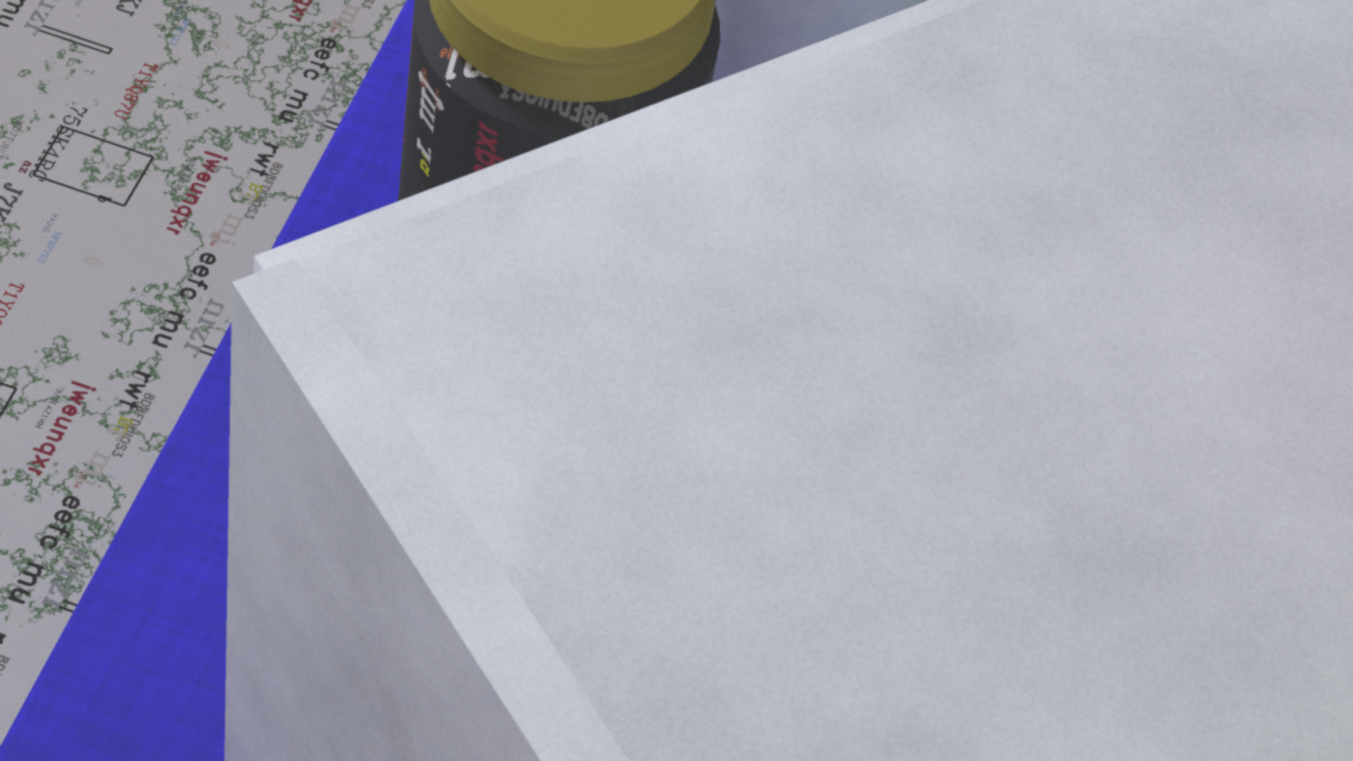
* **the surface at [221, 463] observed depth:** 67.6 centimetres
* **line length the surface at [881, 229] to the surface at [553, 102]:** 10.6 centimetres
* **distance to the surface at [553, 102] minus distance to the surface at [818, 629]:** 13.3 centimetres
* **camera-to-surface at [770, 645] distance:** 45.3 centimetres
* **the surface at [40, 148] camera distance:** 178.0 centimetres
* **camera range to the surface at [881, 229]:** 50.3 centimetres
* **depth to the surface at [412, 118]:** 61.7 centimetres
* **distance between the surface at [412, 118] and the surface at [221, 463]:** 10.3 centimetres
